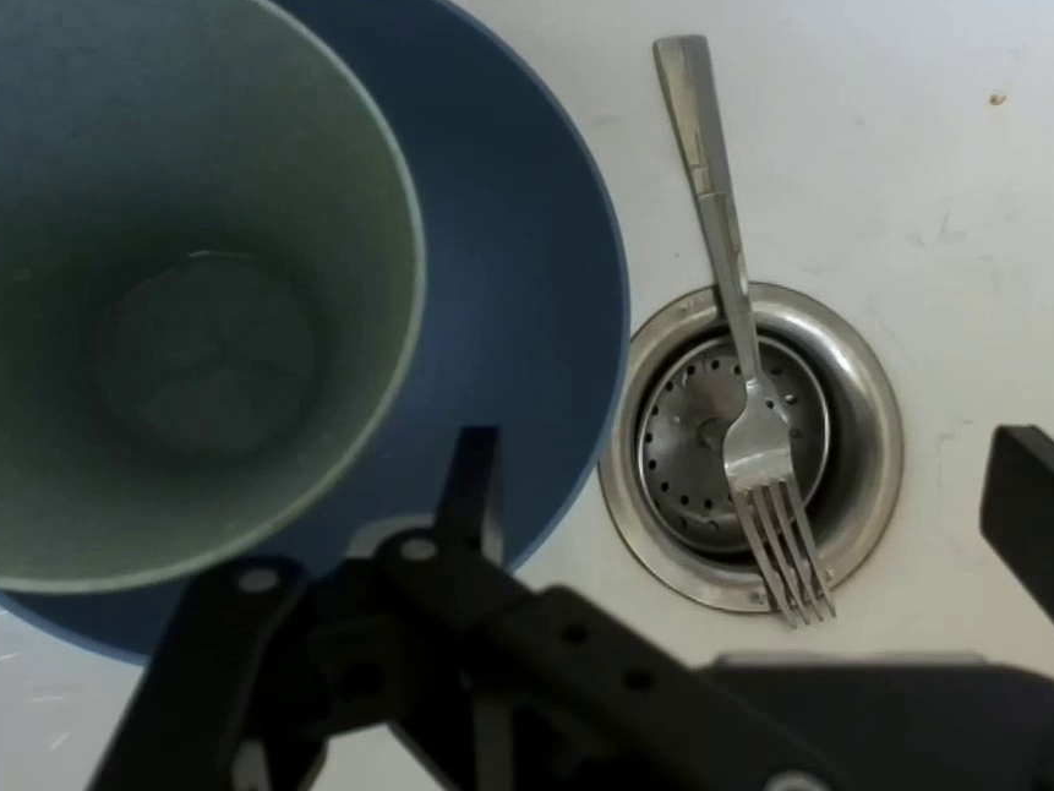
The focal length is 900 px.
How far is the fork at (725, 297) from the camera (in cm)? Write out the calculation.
Physical size ≈ 20.7 cm
Endpoints: (665, 38), (799, 618)
Size in pixels = √((799 − 665)² + (618 − 38)²) = 595 px
Depth = focal length × physical size / size in pixels = 900 × 20.7 / 595 = 31.3 cm
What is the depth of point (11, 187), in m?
0.163
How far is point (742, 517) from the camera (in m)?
0.314
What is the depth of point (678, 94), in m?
0.313
